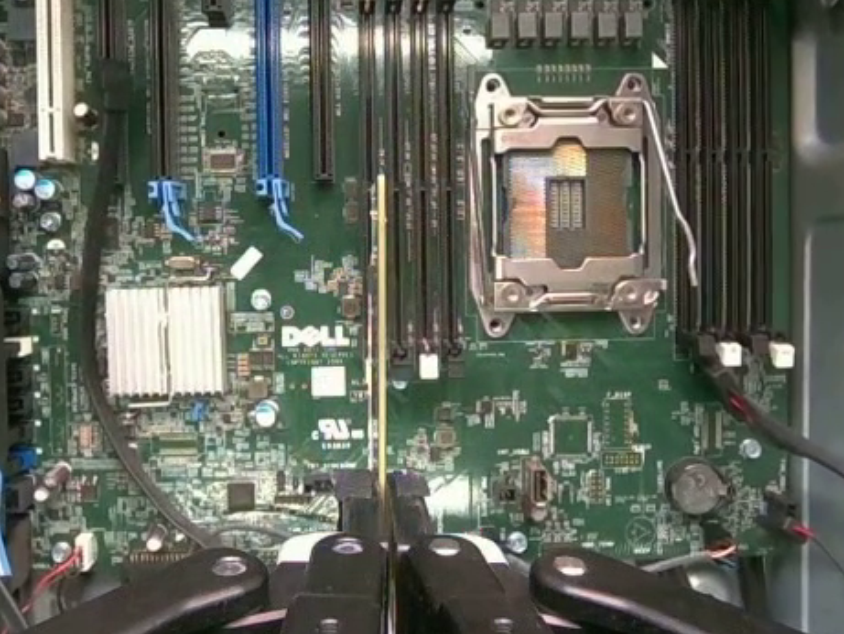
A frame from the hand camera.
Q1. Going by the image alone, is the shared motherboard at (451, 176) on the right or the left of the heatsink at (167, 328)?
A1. Right.

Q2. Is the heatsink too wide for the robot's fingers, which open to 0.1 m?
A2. No.

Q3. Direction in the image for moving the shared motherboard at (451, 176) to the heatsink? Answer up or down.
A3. Down.

